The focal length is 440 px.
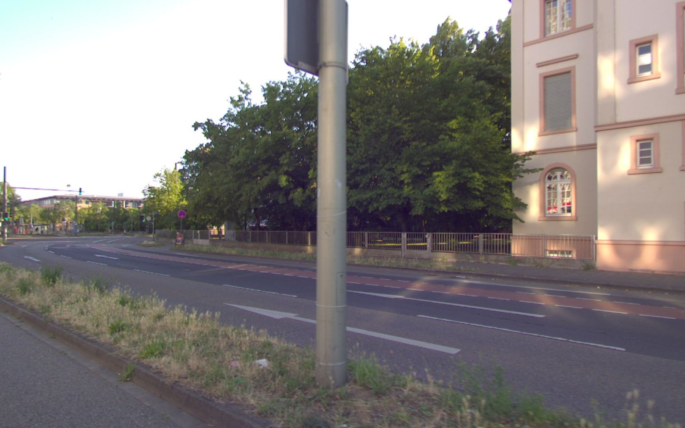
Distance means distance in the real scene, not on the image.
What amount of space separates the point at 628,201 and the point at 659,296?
501cm

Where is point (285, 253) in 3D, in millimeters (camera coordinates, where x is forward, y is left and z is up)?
(23625, 3091, -2093)

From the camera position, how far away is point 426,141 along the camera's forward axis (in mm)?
20750

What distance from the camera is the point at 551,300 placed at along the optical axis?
380 inches

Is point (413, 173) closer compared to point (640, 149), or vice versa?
point (640, 149)

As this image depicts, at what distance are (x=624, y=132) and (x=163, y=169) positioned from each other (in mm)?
52083

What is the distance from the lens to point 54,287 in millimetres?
8433

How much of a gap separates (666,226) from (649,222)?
0.43 metres

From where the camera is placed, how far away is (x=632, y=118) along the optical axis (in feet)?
47.9

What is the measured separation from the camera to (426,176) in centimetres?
2064

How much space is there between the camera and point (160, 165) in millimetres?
55126

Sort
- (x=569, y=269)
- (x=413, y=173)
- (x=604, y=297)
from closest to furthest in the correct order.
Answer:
(x=604, y=297) → (x=569, y=269) → (x=413, y=173)

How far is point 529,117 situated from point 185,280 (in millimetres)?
16482

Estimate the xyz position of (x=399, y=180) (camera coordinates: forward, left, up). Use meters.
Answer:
(19.66, -2.54, 1.43)

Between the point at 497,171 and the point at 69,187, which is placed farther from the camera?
the point at 69,187

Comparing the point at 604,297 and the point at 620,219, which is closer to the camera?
the point at 604,297

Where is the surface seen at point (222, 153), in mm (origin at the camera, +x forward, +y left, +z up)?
(28767, 7976, 3909)

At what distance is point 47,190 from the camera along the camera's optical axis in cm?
4916

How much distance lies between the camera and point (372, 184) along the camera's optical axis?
21.5 meters

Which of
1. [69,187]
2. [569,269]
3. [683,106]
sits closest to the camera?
[683,106]

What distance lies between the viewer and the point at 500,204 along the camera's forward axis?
20.1m

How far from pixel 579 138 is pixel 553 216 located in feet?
11.1

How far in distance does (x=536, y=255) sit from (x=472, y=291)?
7053 millimetres
